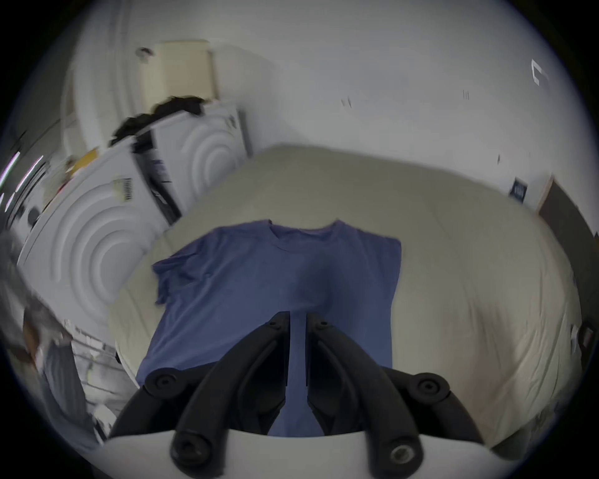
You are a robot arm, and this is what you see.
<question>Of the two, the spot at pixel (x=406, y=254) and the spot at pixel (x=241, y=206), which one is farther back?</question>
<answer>The spot at pixel (x=241, y=206).</answer>
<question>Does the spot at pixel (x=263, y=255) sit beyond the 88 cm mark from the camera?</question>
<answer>No.</answer>
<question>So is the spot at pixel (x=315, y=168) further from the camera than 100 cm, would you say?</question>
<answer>No.</answer>
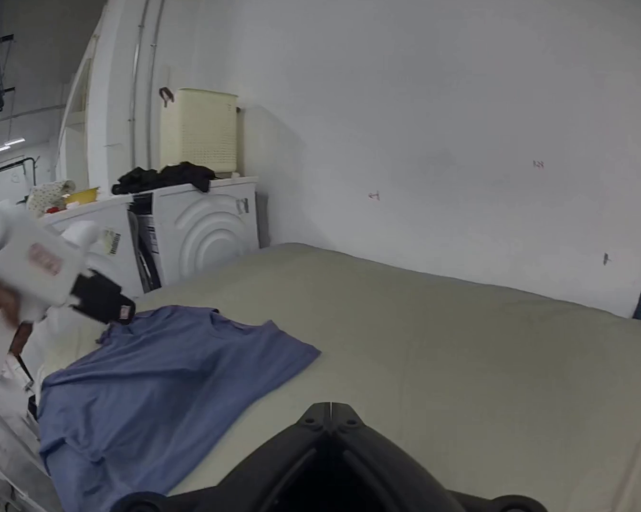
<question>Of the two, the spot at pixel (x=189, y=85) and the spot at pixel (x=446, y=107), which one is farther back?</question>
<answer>The spot at pixel (x=189, y=85).</answer>
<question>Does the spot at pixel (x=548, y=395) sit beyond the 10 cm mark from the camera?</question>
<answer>Yes.</answer>
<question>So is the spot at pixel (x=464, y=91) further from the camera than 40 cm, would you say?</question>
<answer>Yes.</answer>
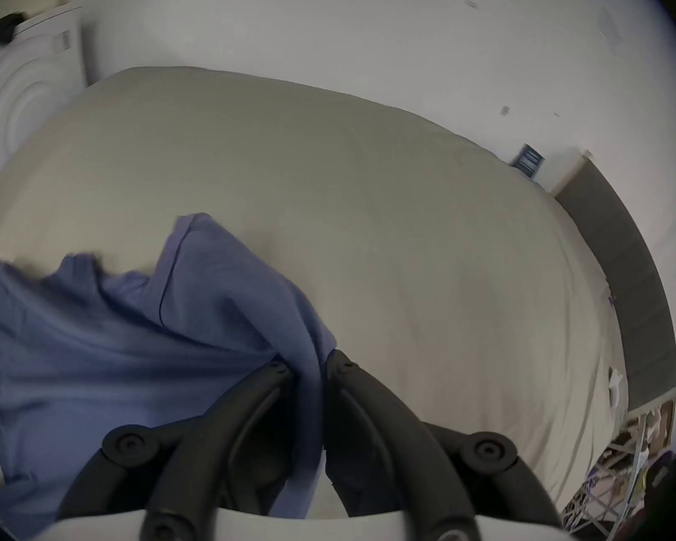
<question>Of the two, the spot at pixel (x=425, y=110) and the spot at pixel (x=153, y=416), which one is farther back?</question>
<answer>The spot at pixel (x=425, y=110).</answer>
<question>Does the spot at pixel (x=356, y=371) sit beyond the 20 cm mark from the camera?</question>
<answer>No.</answer>
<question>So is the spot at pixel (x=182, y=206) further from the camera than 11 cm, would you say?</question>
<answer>Yes.</answer>
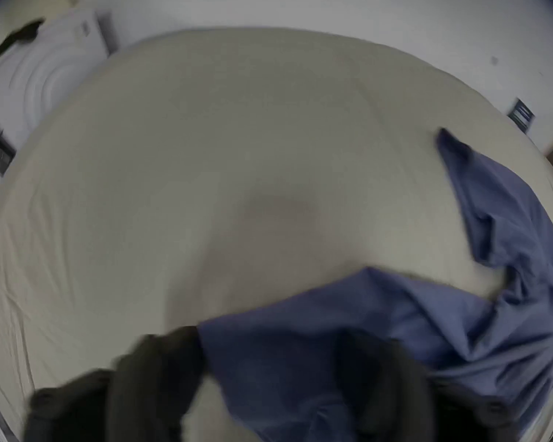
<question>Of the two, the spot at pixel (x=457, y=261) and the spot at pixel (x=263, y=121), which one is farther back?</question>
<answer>The spot at pixel (x=263, y=121).</answer>
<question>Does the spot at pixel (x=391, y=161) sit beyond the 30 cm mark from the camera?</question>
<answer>No.</answer>
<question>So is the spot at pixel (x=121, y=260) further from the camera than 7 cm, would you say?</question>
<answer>Yes.</answer>
